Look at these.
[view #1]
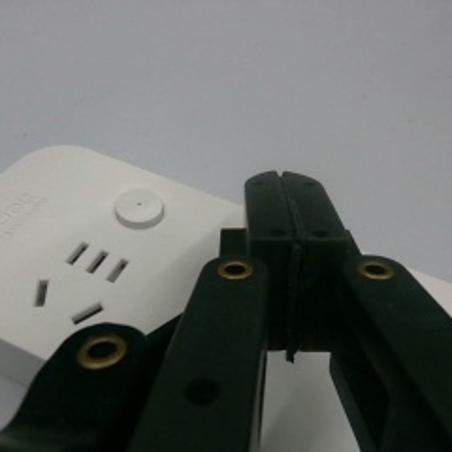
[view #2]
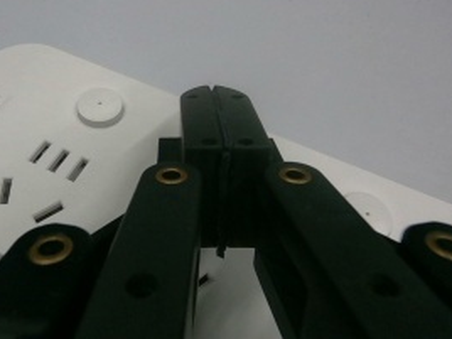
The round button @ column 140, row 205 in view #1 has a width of 1.4 cm.
